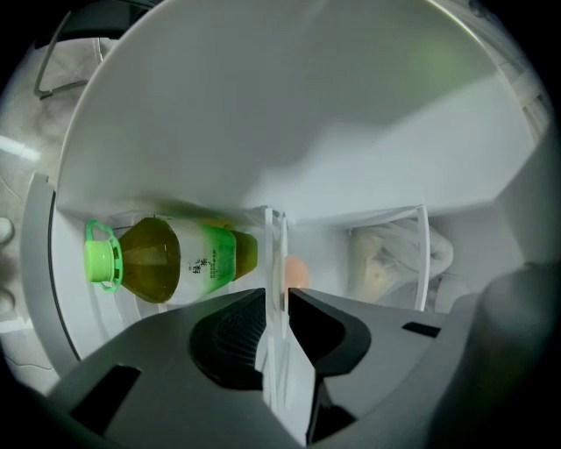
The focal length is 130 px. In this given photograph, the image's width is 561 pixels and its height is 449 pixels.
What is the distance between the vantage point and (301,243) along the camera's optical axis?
409 mm

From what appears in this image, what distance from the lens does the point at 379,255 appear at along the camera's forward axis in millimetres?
274

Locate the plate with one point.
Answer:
(275, 349)

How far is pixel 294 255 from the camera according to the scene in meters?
0.41

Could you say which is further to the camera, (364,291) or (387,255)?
(364,291)

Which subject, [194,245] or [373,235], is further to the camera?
[373,235]

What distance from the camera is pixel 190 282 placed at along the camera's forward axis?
4.13 inches

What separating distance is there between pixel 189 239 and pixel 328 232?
1.230 ft

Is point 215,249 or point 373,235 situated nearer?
point 215,249

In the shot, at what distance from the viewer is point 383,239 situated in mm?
268

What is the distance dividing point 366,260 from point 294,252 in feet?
0.68

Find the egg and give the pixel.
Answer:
[297, 271]

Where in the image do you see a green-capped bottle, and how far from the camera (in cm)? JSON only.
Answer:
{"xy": [166, 260], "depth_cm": 9.1}

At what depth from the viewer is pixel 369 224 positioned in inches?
10.84

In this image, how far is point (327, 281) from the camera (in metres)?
0.39

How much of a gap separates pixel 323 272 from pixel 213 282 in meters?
0.35

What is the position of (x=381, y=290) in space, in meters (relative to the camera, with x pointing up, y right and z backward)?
(-0.176, 0.273, -0.274)

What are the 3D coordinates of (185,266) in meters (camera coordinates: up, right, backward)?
(-0.038, -0.084, -0.102)

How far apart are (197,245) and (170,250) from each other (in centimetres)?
2.8

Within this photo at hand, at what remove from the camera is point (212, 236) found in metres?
0.15
